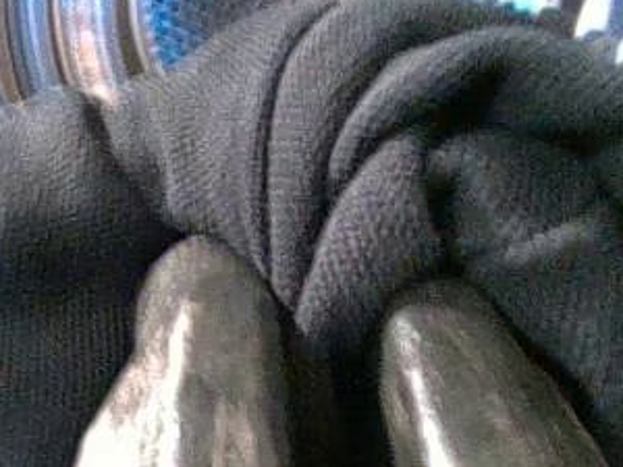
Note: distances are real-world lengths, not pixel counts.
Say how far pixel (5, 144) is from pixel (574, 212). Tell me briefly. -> About 6.0 cm, straight-line.
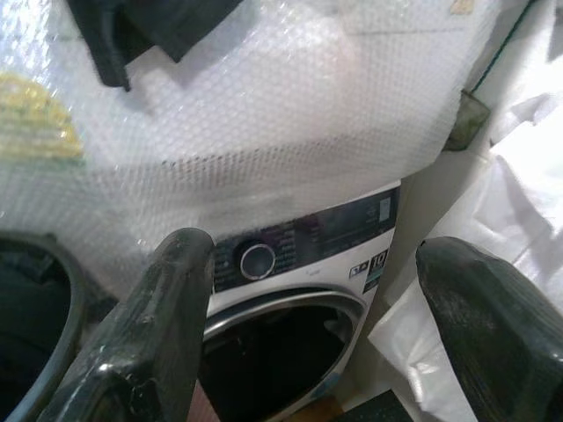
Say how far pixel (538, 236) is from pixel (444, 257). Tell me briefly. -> About 41.4 cm, straight-line.
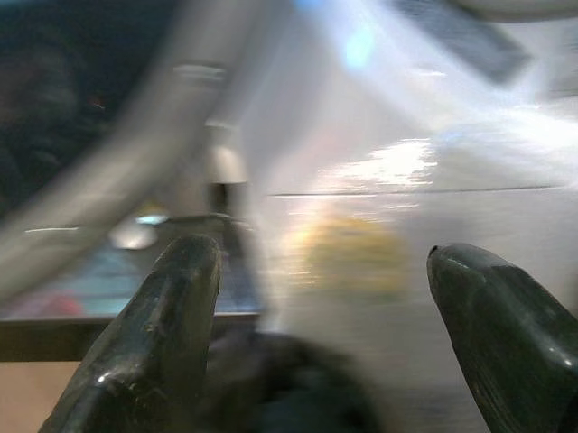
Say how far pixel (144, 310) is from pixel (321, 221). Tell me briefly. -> About 21.9 cm, straight-line.
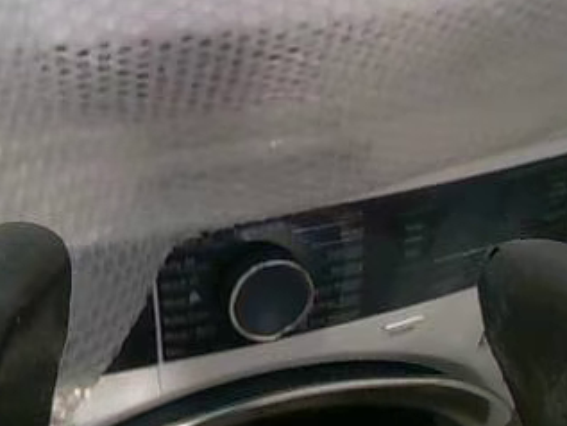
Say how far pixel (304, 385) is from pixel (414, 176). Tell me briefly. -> About 15.7 cm, straight-line.
